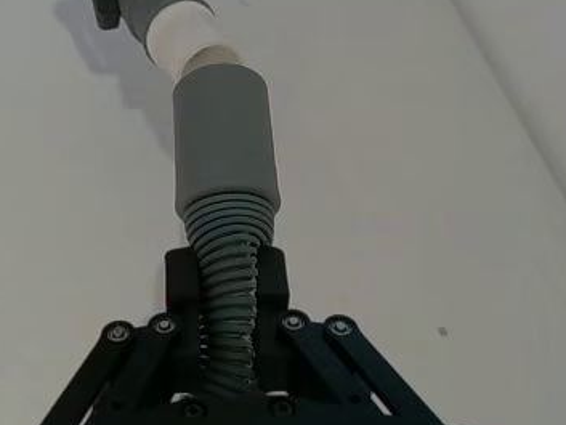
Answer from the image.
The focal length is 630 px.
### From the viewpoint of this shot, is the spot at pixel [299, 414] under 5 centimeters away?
No.

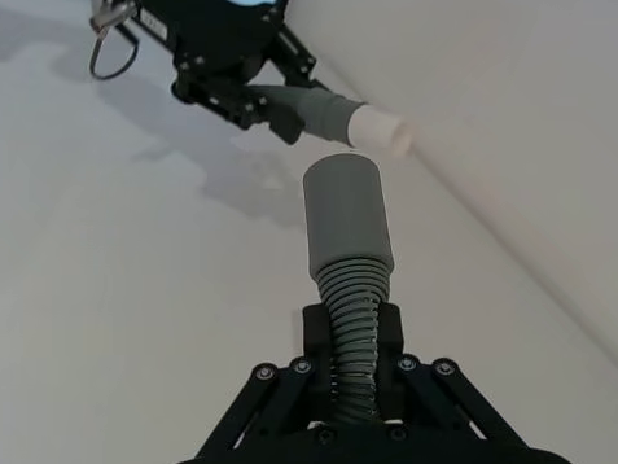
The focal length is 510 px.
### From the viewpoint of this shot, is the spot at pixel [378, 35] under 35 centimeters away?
No.

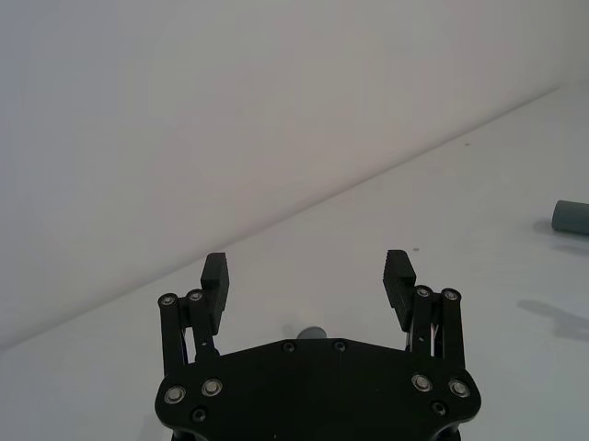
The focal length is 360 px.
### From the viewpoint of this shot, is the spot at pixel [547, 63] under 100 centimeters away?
Yes.

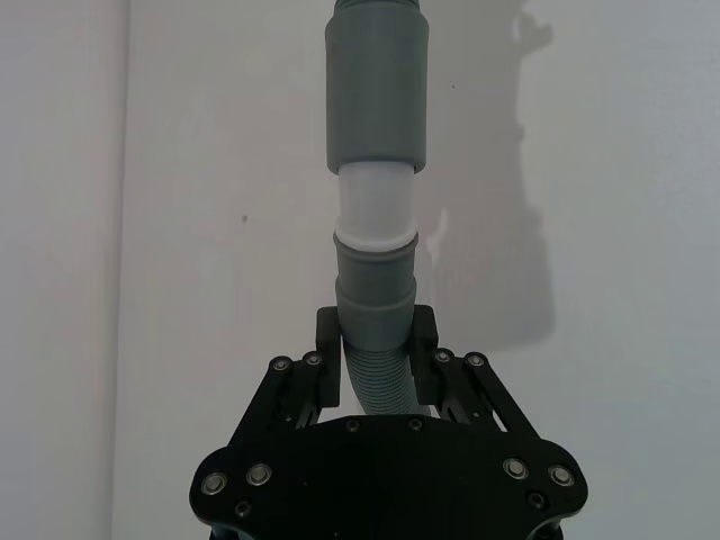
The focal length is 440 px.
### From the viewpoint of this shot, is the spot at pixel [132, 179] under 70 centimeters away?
Yes.

